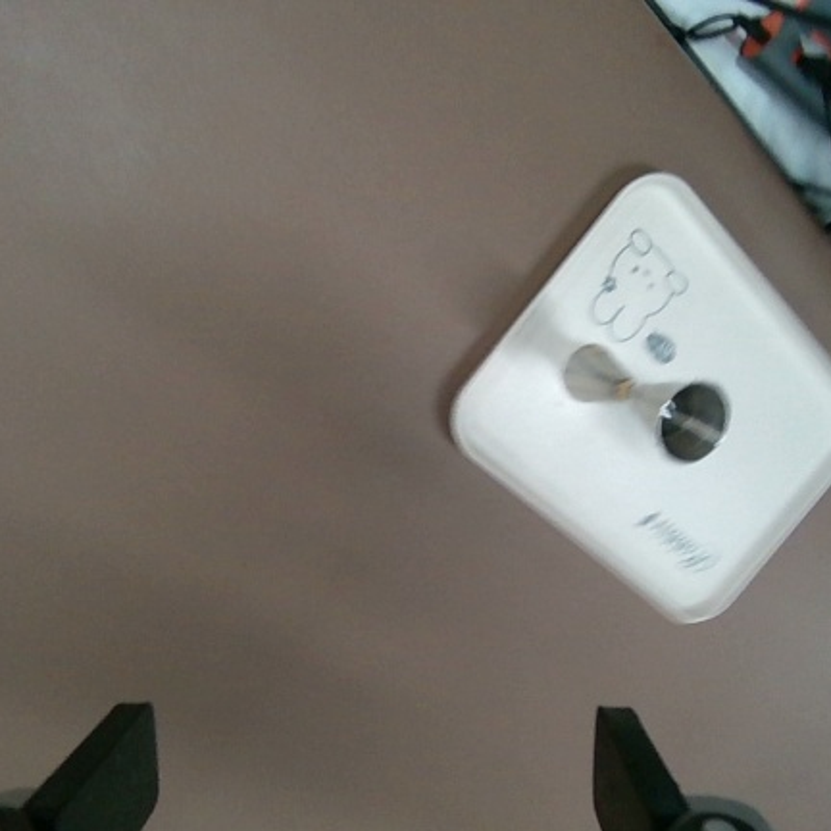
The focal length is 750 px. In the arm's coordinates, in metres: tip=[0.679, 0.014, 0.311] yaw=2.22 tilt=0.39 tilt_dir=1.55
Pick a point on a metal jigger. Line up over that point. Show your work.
Metal jigger: pixel (687, 414)
Going straight down, the gripper lands at: (243, 417)
Error right in the picture: about 0.227 m
Error up in the picture: about 0.008 m
Picture right, in the arm's axes = (cos(yaw), sin(yaw)) = (cos(2.22), sin(2.22)) = (-0.605, 0.797)
Picture up, in the arm's axes = (-sin(yaw), cos(yaw)) = (-0.797, -0.605)
Move = error right * picture right + error up * picture up = 0.227 * (-0.605, 0.797) + 0.008 * (-0.797, -0.605) = (-0.144, 0.176) m
Target = tip + move = (0.679, 0.014) + (-0.144, 0.176) = (0.535, 0.190) m
Length of the move = sqrt((-0.144)^2 + 0.176^2) = 0.227 m
Lined up already (within 0.02 m)? 0.227 >= 0.02, so no
